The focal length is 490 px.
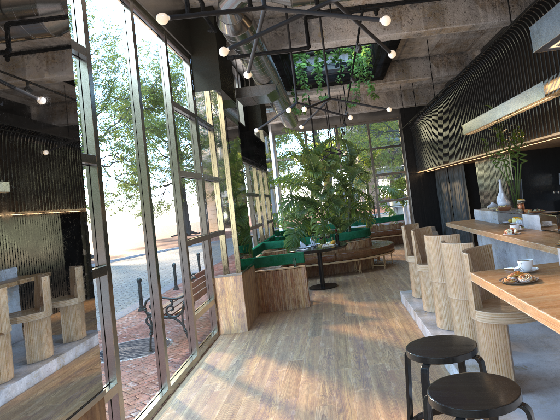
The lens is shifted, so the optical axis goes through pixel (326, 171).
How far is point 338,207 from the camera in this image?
34.2 feet

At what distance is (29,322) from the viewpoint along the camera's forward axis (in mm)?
2029

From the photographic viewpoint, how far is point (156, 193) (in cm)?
491

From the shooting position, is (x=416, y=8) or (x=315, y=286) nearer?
(x=416, y=8)

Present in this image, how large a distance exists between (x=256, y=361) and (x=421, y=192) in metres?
10.1

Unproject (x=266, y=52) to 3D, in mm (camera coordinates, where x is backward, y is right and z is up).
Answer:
(-5377, -663, 1311)

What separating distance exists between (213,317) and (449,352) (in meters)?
4.37

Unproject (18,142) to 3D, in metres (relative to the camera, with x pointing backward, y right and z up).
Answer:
(-2.09, -1.33, 0.12)

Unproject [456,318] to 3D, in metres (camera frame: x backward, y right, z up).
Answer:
(-4.25, 1.14, -1.29)

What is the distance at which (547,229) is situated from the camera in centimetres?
470

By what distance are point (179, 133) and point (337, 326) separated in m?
3.11

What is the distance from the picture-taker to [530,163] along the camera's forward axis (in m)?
8.41

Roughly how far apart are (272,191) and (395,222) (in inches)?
193

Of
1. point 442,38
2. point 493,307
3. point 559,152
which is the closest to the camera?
point 493,307

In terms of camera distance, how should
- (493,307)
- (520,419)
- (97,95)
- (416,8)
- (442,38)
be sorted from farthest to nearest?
(442,38), (416,8), (97,95), (493,307), (520,419)

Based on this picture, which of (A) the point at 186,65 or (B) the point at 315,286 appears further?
(B) the point at 315,286

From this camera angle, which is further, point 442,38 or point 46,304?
point 442,38

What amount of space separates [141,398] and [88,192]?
1.80 m

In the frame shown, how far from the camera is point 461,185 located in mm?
11512

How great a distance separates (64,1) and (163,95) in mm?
2897

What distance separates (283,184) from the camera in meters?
11.5

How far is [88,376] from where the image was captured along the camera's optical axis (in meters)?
2.43

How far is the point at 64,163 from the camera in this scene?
245cm
